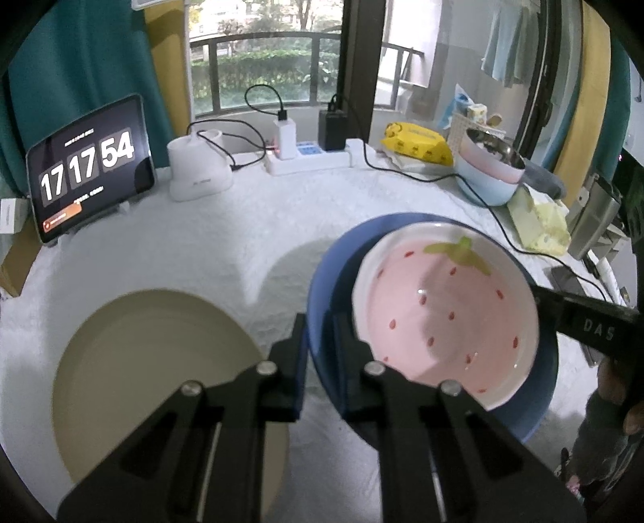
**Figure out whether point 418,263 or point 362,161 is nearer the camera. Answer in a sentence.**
Looking at point 362,161 and point 418,263, the camera sits closer to point 418,263.

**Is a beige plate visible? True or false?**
true

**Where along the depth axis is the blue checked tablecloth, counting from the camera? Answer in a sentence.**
I'd need a view that shows the blue checked tablecloth, and this one doesn't.

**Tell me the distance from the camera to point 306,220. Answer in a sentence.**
By my estimate, point 306,220 is 290 mm from the camera.

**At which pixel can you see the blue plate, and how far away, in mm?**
326,281, 130 mm

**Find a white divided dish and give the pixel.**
I don't see the white divided dish anywhere in the frame.

